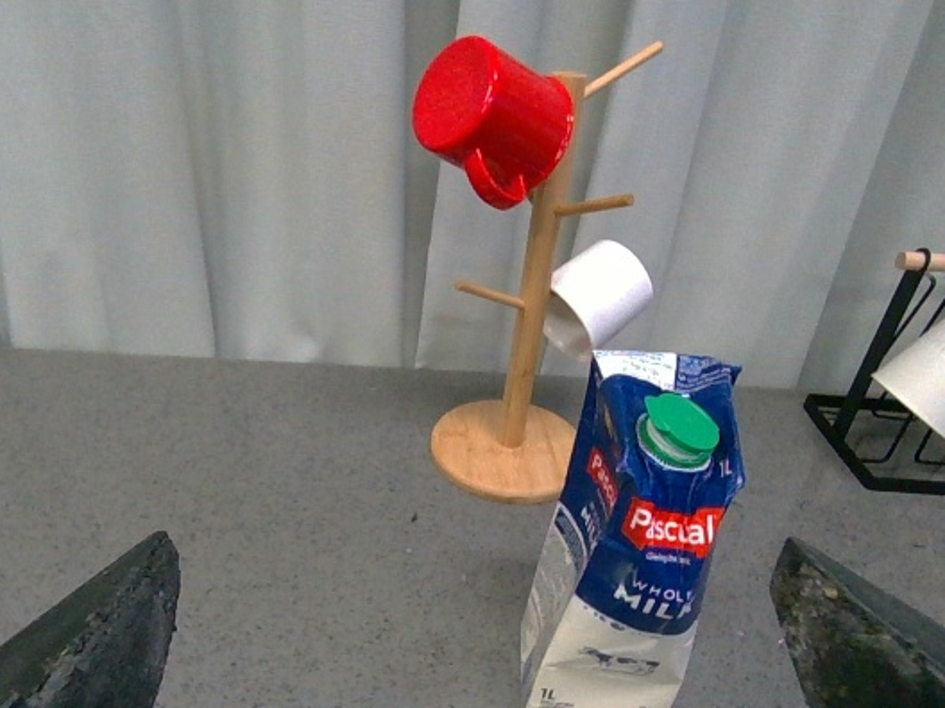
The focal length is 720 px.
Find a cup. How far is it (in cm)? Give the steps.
Location: (602, 286)
Opposite edges: (562, 266), (622, 328)
Size in pixels = sqrt((622 - 562)**2 + (328 - 266)**2) = 86 px
Actual size ~ 6.3 cm
Distance = focal length * actual size / size in pixels = 720 * 6.3 / 86 = 52.7 cm
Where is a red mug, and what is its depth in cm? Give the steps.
Location: (489, 115)
Opposite edges: (432, 61), (554, 169)
Size in pixels = sqrt((554 - 432)**2 + (169 - 61)**2) = 163 px
Actual size ~ 9.4 cm
Distance = focal length * actual size / size in pixels = 720 * 9.4 / 163 = 41.5 cm
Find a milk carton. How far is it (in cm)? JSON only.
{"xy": [652, 483], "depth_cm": 28.6}
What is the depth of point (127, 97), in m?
0.570
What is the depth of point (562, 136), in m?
0.417
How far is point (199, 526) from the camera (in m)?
0.502
